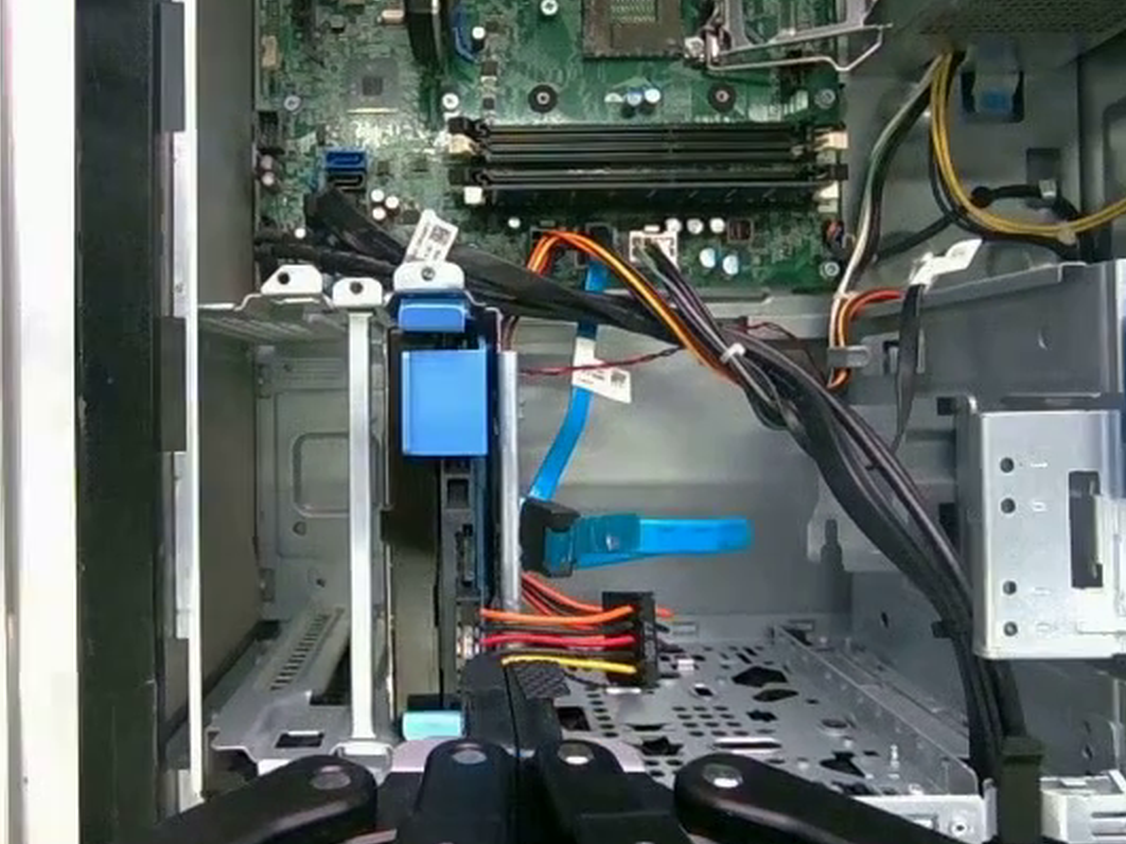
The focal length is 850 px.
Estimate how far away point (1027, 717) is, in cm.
23.3
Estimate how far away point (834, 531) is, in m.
0.306
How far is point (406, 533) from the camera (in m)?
0.213
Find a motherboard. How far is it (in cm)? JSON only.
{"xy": [488, 28], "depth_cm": 35.2}
